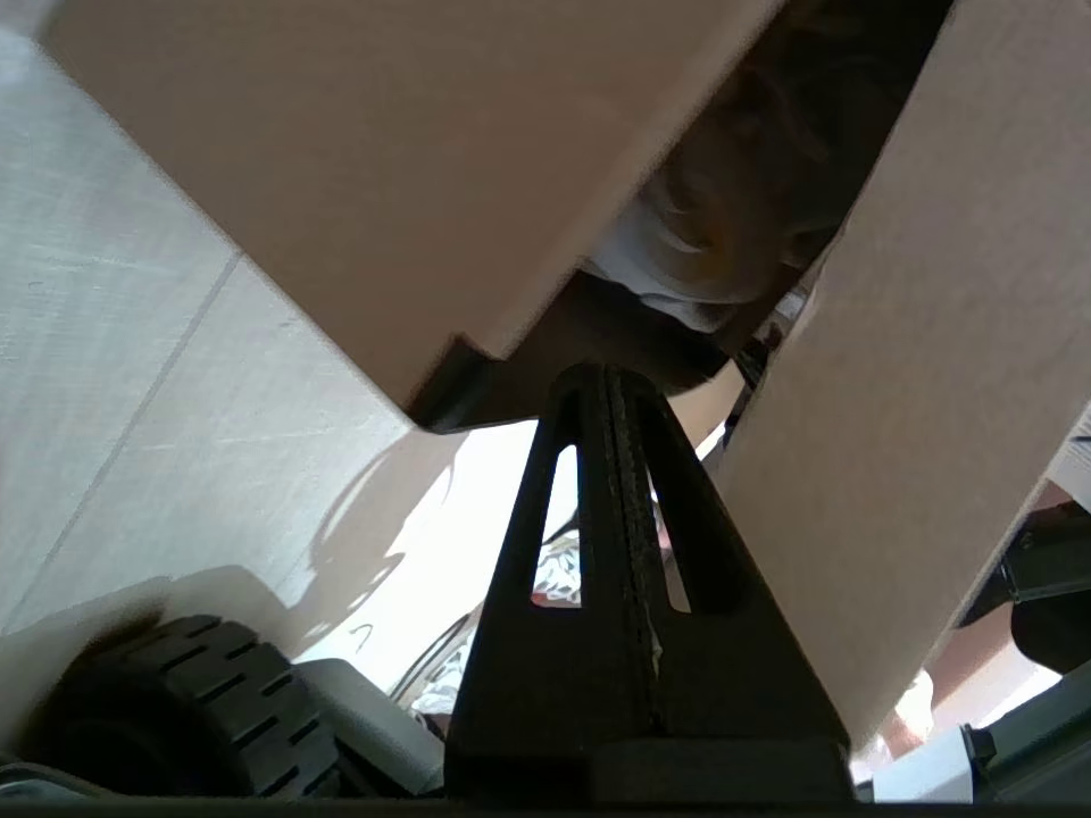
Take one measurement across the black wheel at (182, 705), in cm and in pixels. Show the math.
Physical size: about 11.5 cm
Edge pixels: (45, 703), (316, 708)
Size in the image = sqrt((316 - 45)^2 + (708 - 703)^2) = 271 px
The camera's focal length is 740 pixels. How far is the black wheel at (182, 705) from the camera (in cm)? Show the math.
Depth = focal length * physical size / size in the image = 740 * 11.5 / 271 = 31.4 cm
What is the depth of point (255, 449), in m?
0.322
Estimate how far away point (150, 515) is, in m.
0.297
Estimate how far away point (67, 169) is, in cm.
18.5
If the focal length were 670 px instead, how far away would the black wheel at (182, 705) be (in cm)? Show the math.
Depth = focal length * physical size / size in the image = 670 * 11.5 / 271 = 28.4 cm
